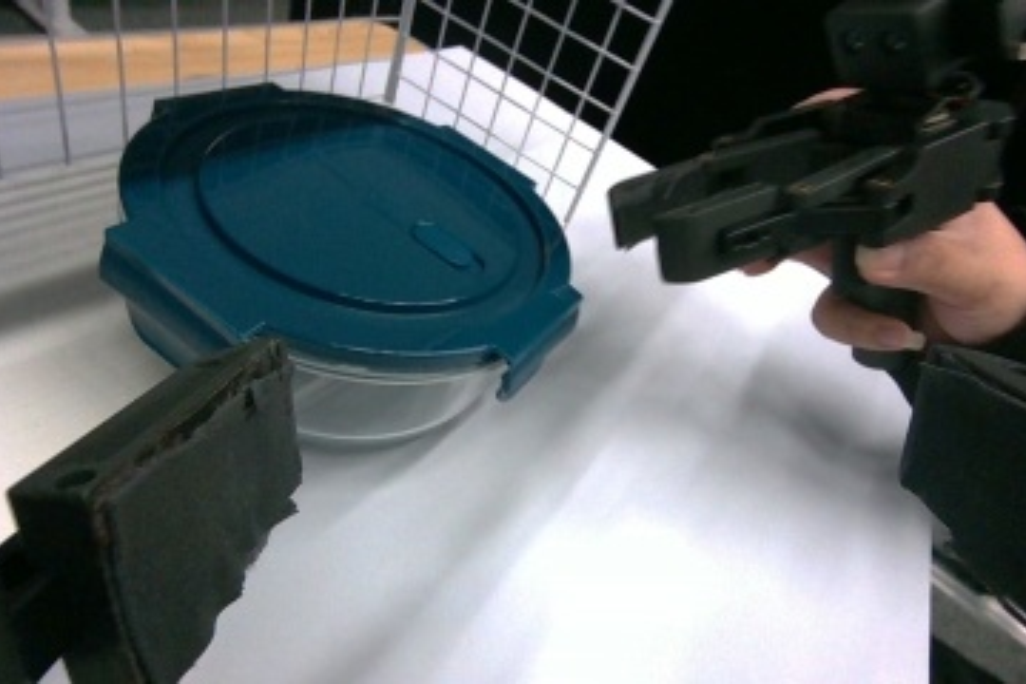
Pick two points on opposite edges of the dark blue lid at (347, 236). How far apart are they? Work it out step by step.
Physical span ~ 14.0 cm
Edge pixels: (126, 215), (568, 258)
Apparent span = sqrt((568 - 126)**2 + (258 - 215)**2) = 444 px
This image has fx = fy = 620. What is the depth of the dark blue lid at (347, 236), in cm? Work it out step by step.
Depth = focal length * physical span / apparent span = 620 * 14.0 / 444 = 19.5 cm
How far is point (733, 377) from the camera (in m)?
0.369
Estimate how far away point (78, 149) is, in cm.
27.8
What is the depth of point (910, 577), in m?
0.303
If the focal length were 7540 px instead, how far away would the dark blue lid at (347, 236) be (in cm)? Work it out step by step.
Depth = focal length * physical span / apparent span = 7540 * 14.0 / 444 = 237.7 cm
